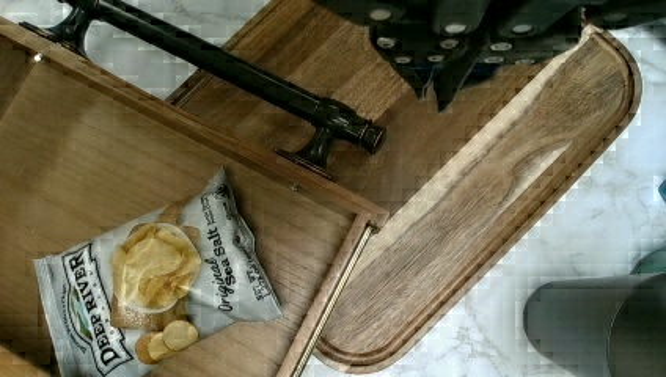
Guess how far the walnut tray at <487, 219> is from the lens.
That's 16.8 in.
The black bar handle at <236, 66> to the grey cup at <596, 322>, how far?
About 12.0 in, straight-line.
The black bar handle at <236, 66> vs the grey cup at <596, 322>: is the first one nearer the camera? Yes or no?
no
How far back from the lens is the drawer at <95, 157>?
16.9 in.
